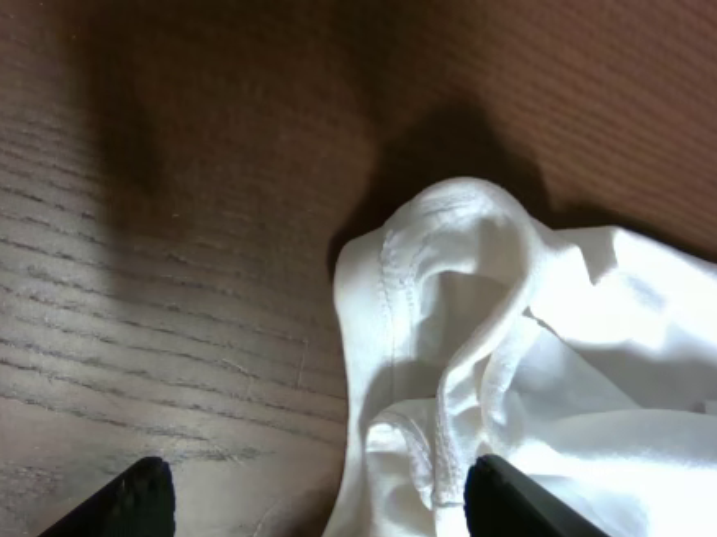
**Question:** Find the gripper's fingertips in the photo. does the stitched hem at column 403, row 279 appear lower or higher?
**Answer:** The stitched hem at column 403, row 279 is higher in the photo.

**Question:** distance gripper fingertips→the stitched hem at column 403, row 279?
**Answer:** I'd put it at 6.2 centimeters.

